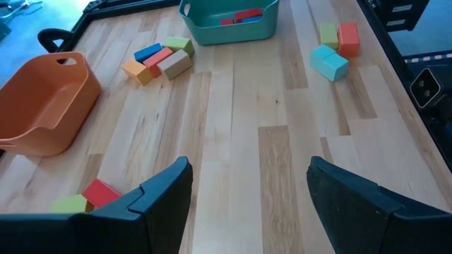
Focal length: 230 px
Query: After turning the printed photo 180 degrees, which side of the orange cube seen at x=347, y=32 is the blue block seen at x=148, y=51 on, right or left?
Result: right
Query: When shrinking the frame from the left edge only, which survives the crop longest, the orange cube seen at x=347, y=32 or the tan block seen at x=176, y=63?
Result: the orange cube
